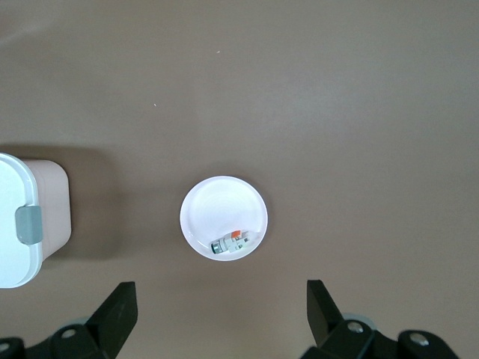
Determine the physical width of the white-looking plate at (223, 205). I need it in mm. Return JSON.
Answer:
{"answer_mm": 183}
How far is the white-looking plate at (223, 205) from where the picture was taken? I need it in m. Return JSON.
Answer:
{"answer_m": 0.614}
